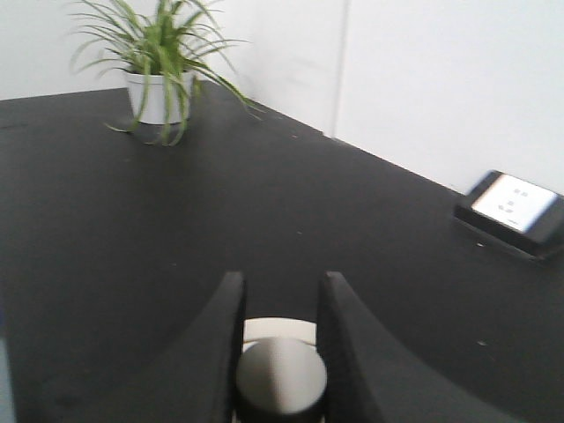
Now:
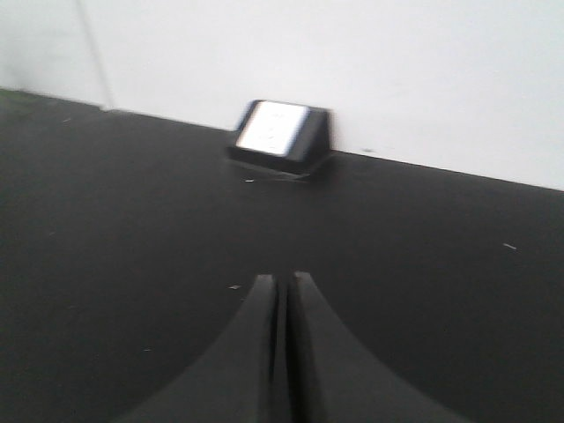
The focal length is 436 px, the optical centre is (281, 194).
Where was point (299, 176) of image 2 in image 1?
[533, 257]
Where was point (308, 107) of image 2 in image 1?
[556, 194]
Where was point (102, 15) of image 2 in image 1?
[362, 60]
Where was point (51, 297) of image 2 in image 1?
[307, 289]
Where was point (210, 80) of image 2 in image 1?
[449, 140]
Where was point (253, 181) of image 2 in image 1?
[483, 246]
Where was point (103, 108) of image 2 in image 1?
[325, 134]
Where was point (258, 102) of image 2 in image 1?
[500, 174]
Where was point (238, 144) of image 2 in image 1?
[473, 207]
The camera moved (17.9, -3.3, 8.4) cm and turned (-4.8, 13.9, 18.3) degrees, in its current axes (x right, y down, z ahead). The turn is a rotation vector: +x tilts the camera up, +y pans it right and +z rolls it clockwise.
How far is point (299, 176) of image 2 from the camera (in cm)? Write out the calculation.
Same point in image 1: (533, 257)
Lens distortion: small
Corrected for the turn = (533, 257) rotated by (4.8, -13.9, -18.3) degrees = (409, 158)
Parallax in x = 409 - 299 = 110 px
Pixels from centre = 409 - 281 = 128 px
Depth = (focal length × move right - pixels from centre × move ahead) / parallax = (436 × 17.9 - 128 × 8.4) / 110 = (7804.4 - 1075.2) / 110 = 6729.2 / 110 = 61.2 cm
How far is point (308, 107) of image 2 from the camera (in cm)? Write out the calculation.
Same point in image 1: (556, 194)
Lens distortion: small
Corrected for the turn = (556, 194) rotated by (4.8, -13.9, -18.3) degrees = (412, 97)
Parallax in x = 412 - 308 = 104 px
Pixels from centre = 412 - 281 = 131 px
Depth = (focal length × move right - pixels from centre × move ahead) / parallax = (436 × 17.9 - 131 × 8.4) / 104 = (7804.4 - 1100.4) / 104 = 6704 / 104 = 64.5 cm
